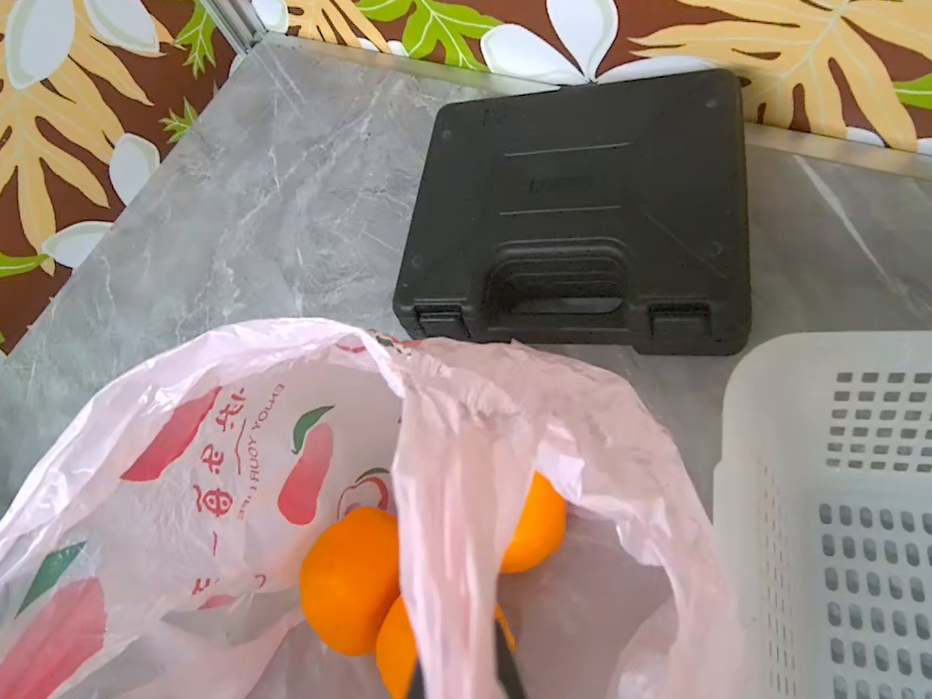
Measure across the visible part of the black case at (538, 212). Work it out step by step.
Physical size ≈ 22.5 cm
Edge pixels: (414, 212), (746, 212)
Size in pixels = 746 - 414 = 332 px
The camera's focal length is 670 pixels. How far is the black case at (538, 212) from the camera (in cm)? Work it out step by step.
Distance from the camera = focal length × physical size / size in pixels = 670 × 22.5 / 332 = 45.4 cm
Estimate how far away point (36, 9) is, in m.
0.668
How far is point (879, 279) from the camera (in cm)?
42.7
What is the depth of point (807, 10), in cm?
44.3
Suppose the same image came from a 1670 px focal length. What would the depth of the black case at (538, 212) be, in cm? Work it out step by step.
Distance from the camera = focal length × physical size / size in pixels = 1670 × 22.5 / 332 = 113.2 cm
